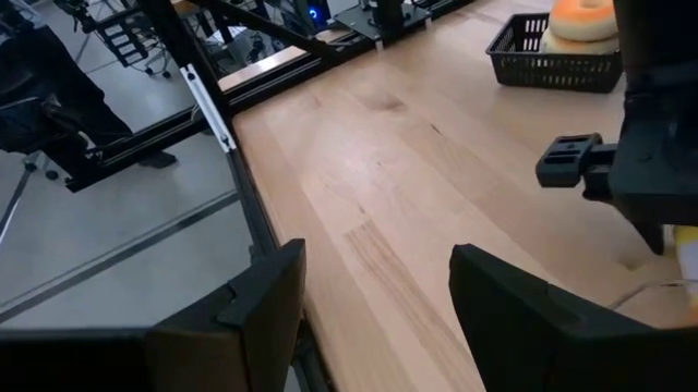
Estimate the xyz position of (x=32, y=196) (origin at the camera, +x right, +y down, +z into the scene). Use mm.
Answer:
(-2219, 18, 2467)

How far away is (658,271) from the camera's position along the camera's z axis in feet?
0.87

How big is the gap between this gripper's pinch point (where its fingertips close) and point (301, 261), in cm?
2.6

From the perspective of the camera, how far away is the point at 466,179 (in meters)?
0.38

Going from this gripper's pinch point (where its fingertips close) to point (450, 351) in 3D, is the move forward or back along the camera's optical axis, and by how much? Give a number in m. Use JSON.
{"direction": "forward", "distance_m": 0.158}

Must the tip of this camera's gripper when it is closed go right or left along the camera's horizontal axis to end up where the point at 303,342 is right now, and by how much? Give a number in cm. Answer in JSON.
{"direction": "left", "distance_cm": 4.7}

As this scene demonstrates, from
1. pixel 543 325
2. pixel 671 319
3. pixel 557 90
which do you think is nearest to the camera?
pixel 543 325

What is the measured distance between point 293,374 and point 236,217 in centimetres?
150.9

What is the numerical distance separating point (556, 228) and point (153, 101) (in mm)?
3362

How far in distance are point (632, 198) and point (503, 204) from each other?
6.03 inches

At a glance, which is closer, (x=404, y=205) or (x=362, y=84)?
(x=404, y=205)

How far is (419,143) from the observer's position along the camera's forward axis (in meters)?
0.44

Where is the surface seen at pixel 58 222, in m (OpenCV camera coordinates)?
(-1.762, 0.175, 2.136)

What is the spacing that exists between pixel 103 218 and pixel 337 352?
2244 mm

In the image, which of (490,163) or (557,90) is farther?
(557,90)

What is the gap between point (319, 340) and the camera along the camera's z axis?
11.92 inches

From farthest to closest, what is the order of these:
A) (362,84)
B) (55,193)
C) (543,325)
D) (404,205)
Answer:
(55,193) → (362,84) → (404,205) → (543,325)

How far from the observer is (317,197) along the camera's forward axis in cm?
42.5

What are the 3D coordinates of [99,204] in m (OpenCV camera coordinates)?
(-1.518, 0.062, 2.151)

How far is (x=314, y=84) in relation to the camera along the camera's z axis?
62.6cm

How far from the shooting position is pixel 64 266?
1825mm

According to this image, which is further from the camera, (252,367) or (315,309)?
(315,309)

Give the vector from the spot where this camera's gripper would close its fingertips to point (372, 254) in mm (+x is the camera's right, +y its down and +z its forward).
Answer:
(14, 41, 239)

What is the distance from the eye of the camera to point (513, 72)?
45.0cm

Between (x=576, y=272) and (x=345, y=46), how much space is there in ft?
1.74

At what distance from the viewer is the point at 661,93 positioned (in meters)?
0.20

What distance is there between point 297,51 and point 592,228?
2.069 feet
